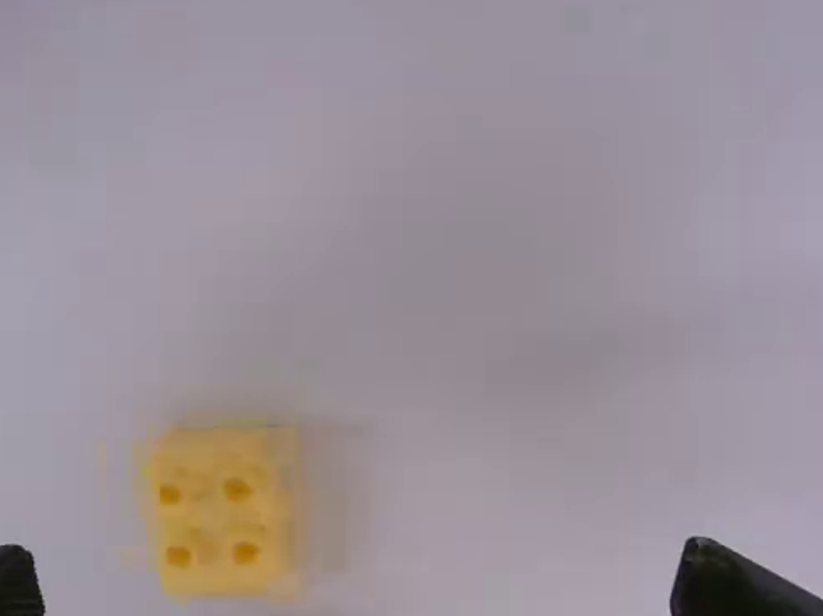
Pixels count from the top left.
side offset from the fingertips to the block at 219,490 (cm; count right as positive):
-3.2
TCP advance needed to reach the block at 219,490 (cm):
5.5
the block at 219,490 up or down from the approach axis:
down
